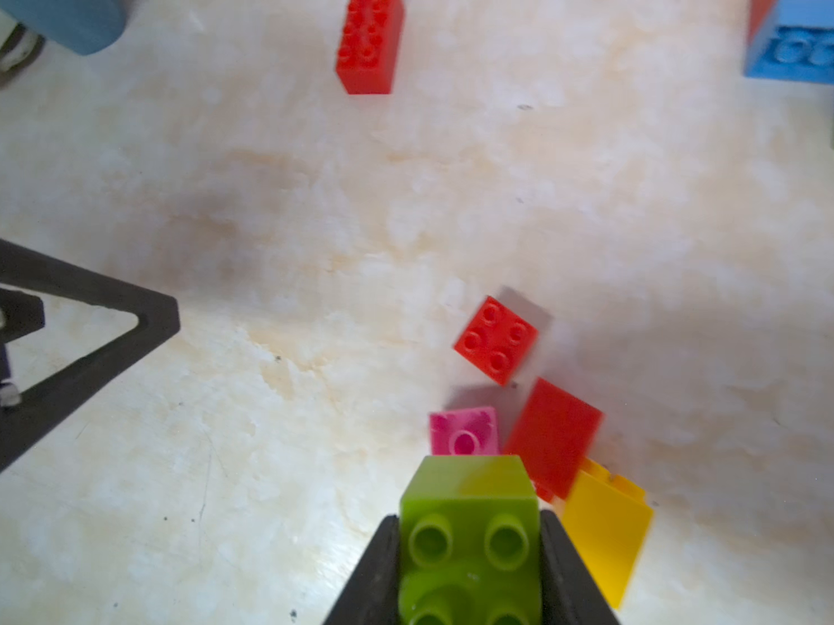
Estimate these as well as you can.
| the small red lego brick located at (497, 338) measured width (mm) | 31 |
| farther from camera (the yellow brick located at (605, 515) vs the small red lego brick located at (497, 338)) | small red lego brick |
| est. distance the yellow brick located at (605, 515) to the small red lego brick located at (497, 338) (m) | 0.086 |
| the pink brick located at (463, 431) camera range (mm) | 177 |
